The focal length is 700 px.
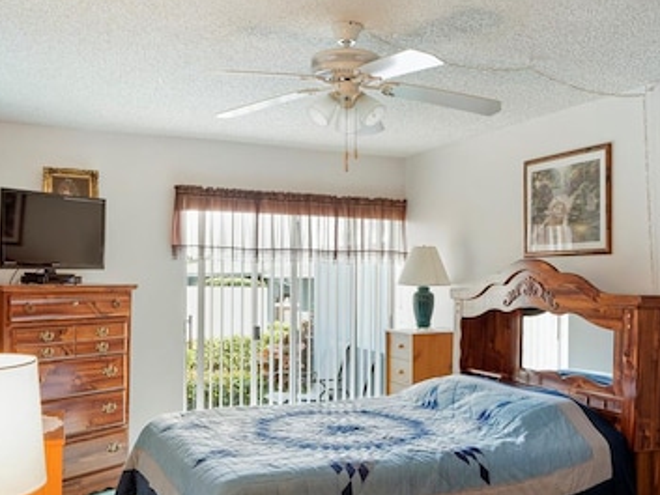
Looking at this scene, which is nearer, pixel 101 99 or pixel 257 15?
pixel 257 15

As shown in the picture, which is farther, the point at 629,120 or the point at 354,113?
the point at 629,120

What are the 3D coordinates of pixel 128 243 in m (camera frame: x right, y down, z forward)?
(-1.48, -0.02, 5.30)

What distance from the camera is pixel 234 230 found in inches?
219

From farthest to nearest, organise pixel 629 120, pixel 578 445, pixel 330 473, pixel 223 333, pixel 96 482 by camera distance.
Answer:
pixel 223 333 → pixel 96 482 → pixel 629 120 → pixel 578 445 → pixel 330 473

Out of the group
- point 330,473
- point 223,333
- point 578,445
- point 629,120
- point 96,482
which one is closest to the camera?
point 330,473

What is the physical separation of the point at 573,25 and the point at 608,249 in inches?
62.4

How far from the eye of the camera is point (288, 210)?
18.7 feet

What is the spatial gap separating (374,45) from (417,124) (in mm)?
1691

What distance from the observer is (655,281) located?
3658 mm

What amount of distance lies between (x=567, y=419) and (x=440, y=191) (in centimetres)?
265

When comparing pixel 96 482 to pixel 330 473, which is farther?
pixel 96 482

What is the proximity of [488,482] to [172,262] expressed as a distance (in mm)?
3225

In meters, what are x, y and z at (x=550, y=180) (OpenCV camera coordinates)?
(1.41, -0.43, 4.41)

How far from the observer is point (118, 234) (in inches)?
208

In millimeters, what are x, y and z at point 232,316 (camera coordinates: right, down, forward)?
(-755, 546, 5556)

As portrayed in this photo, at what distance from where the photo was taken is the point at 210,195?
546 cm

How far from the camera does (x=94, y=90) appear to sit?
13.4 ft

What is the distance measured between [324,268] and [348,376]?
0.93 m

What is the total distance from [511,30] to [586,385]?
2016 mm

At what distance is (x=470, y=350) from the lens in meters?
4.74

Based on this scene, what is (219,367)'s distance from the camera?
18.1ft

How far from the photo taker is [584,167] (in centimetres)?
414
